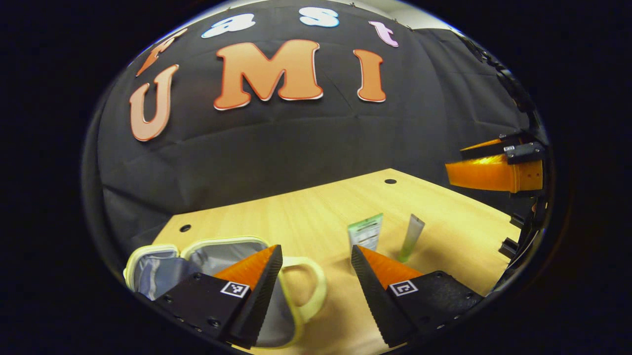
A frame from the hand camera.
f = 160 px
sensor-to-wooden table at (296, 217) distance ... 18.0 inches.
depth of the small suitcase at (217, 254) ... 10.2 inches.
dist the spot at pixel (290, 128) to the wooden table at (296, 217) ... 13.7 inches.
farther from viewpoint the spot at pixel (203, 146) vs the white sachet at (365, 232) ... The spot at pixel (203, 146).
